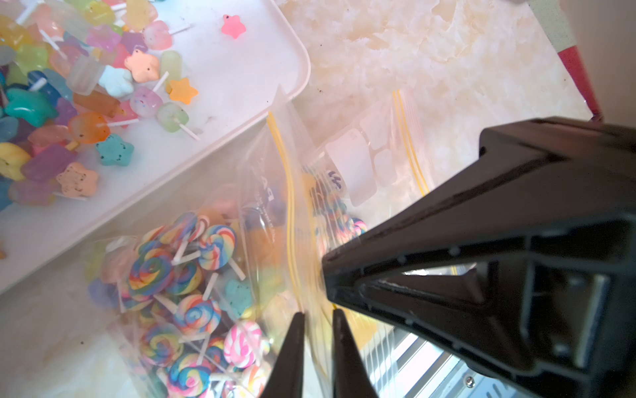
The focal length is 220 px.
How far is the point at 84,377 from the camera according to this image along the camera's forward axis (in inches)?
6.39

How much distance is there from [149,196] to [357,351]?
0.19 metres

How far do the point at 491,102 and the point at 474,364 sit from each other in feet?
1.00

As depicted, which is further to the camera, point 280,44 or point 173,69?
point 280,44

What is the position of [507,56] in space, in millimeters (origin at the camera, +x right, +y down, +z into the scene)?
(255, -171, 292)

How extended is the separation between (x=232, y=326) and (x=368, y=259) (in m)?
0.11

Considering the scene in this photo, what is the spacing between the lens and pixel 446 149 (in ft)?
0.84

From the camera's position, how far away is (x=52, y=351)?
6.28 inches

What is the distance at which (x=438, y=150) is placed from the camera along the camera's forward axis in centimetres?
25.3

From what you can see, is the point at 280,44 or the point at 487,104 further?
the point at 487,104

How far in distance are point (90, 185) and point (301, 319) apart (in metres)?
0.19

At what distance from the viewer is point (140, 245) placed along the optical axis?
0.468 feet

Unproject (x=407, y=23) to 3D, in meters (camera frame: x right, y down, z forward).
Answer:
(0.110, -0.189, 0.261)

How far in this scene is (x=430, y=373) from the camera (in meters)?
0.22

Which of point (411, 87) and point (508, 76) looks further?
point (508, 76)

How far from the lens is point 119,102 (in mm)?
178

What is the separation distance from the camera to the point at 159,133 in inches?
7.35
